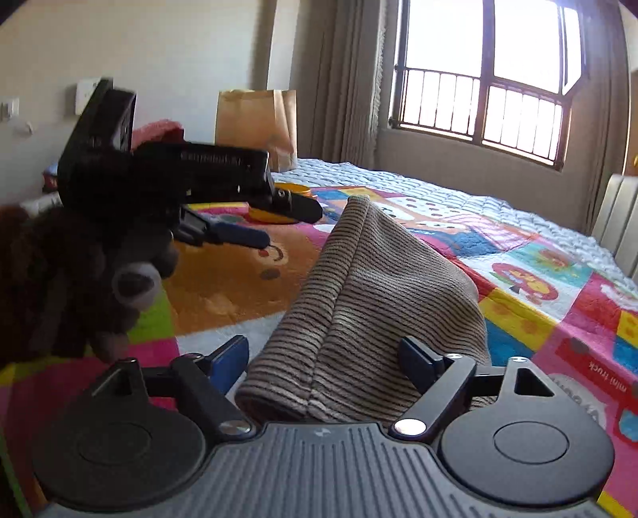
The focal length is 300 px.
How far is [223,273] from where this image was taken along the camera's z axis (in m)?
0.339

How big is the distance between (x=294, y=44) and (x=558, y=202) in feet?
7.537

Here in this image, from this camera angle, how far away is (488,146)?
1.855 meters

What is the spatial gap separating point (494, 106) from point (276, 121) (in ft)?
6.061

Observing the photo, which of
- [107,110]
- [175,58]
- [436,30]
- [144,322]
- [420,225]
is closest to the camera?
[107,110]

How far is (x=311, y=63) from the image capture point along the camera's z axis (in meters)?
2.032

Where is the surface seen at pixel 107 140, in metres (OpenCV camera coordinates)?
(-0.129, -0.079, 0.132)

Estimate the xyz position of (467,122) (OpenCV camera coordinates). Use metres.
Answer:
(1.166, -1.184, 1.941)

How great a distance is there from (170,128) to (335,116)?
1549mm

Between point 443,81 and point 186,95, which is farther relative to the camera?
point 443,81

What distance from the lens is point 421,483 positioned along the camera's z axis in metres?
0.041

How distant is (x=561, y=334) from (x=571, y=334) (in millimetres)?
17

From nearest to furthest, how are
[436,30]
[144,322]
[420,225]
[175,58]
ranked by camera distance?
[144,322] < [420,225] < [175,58] < [436,30]

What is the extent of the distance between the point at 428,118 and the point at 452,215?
74.64 inches

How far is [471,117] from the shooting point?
1.900 m

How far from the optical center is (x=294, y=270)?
0.352m

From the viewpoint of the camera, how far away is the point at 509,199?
1.825 meters

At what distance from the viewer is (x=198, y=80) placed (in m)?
1.391

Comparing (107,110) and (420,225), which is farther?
(420,225)

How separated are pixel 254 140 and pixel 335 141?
1.426 metres

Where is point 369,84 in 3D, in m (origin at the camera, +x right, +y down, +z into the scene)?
(0.387, -1.492, 2.014)

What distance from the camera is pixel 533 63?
148.2cm
